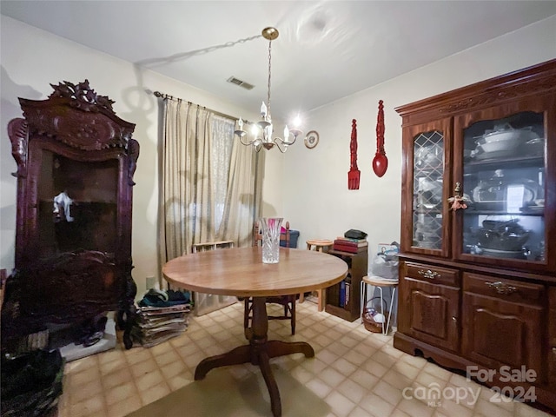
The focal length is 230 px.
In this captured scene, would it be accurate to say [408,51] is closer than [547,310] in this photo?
No

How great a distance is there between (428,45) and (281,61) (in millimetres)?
1243

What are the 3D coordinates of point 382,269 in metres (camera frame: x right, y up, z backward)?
(1.03, -0.60, -2.23)

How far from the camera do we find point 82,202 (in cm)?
187

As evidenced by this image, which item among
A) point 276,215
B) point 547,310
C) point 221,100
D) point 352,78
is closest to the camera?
point 547,310

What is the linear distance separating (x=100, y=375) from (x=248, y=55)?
2753 millimetres

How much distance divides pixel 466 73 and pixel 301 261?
2.16 meters

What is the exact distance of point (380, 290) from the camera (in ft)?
7.74

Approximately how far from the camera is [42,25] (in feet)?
5.77

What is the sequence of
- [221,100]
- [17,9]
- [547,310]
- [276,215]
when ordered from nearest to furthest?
1. [547,310]
2. [17,9]
3. [221,100]
4. [276,215]

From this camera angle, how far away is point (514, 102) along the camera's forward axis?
1.45 m

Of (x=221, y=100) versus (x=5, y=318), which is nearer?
(x=5, y=318)

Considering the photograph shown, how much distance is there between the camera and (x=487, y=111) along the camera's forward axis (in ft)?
5.08

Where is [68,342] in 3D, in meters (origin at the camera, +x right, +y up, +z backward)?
(-1.70, -1.09, -1.84)

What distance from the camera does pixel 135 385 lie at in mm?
1473

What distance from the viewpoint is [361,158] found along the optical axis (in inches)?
104

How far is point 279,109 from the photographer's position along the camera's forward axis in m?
3.24

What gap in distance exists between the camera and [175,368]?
1636 mm

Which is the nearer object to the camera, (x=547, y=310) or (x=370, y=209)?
(x=547, y=310)

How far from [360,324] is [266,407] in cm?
139

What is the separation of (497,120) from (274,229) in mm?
1731

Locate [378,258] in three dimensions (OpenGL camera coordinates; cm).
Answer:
(102, -51, -229)

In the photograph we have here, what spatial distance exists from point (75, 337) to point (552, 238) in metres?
3.43
